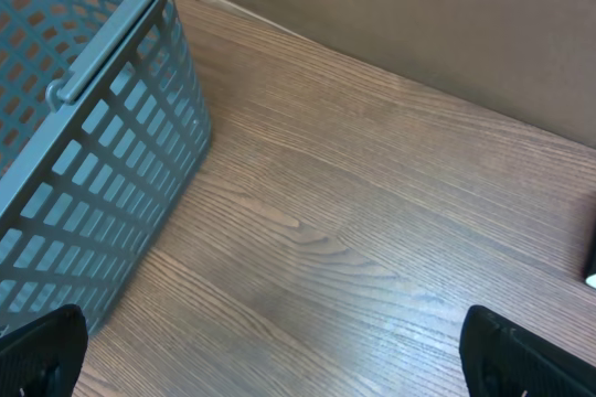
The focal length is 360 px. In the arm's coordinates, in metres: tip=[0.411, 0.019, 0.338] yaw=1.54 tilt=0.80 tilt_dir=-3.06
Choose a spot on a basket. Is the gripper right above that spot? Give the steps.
Basket: pixel (61, 117)
Where the gripper would land: (296, 326)
Offset right in the picture ≈ -0.139 m
Offset up in the picture ≈ 0.122 m
Picture right, in the arm's axes = (cos(yaw), sin(yaw)) = (cos(1.54), sin(1.54)) = (0.031, 1.000)
Picture up, in the arm's axes = (-sin(yaw), cos(yaw)) = (-1.000, 0.031)
Move = offset right · picture right + offset up · picture up = -0.139 · (0.031, 1.000) + 0.122 · (-1.000, 0.031) = (-0.126, -0.135) m
Target = tip + move = (0.411, 0.019) + (-0.126, -0.135) = (0.285, -0.116) m
Length of the move = √((-0.126)² + (-0.135)²) = 0.185 m
Lined up (within 0.02 m)? 0.185 ≥ 0.02, so no
